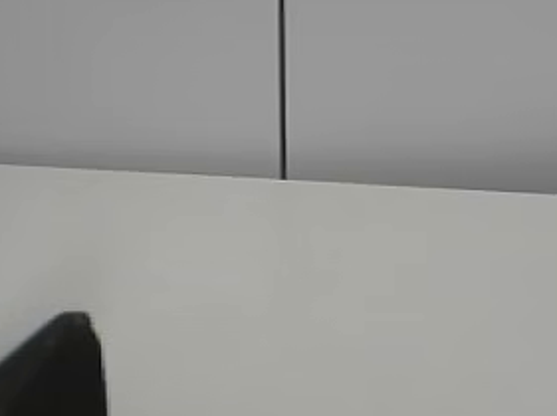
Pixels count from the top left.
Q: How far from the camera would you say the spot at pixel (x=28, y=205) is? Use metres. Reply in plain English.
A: Somewhere near 0.696 metres.
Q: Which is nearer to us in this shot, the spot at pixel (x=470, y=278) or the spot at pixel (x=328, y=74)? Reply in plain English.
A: I'd say the spot at pixel (x=470, y=278).
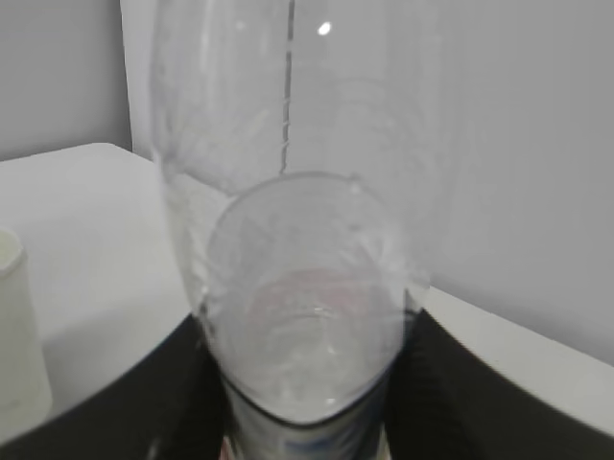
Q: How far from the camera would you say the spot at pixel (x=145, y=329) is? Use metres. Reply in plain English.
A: Somewhere near 0.405 metres.
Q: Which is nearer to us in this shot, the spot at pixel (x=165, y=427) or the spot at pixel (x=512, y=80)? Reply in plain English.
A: I'd say the spot at pixel (x=165, y=427).
